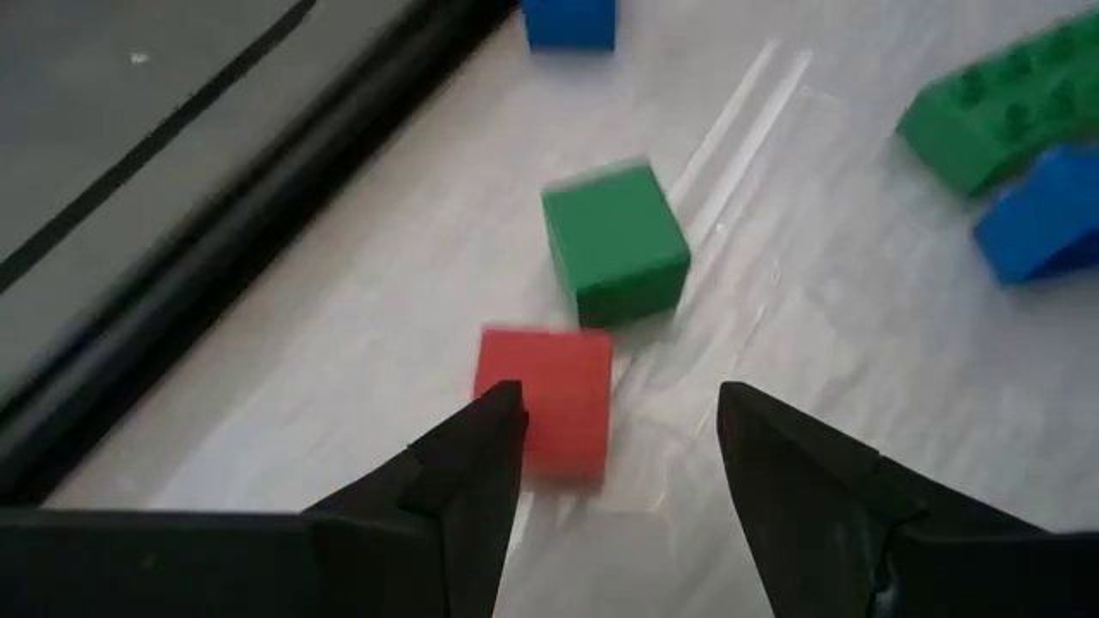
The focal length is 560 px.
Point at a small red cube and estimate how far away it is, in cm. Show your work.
Position in the image: (558, 361)
Endpoints: (538, 477), (545, 331)
Span in the image = sqrt((545 - 538)**2 + (477 - 331)**2) = 146 px
Physical span ~ 3.2 cm
Distance from the camera = focal length * physical span / span in the image = 560 * 3.2 / 146 = 12.3 cm
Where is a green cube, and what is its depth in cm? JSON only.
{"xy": [620, 249], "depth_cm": 13.4}
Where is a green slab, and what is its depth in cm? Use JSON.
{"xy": [1013, 105], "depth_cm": 15.2}
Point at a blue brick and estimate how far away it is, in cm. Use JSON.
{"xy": [1036, 232], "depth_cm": 14.3}
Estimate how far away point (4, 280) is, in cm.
18.2
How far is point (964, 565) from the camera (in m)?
0.048
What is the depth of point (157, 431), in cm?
15.5
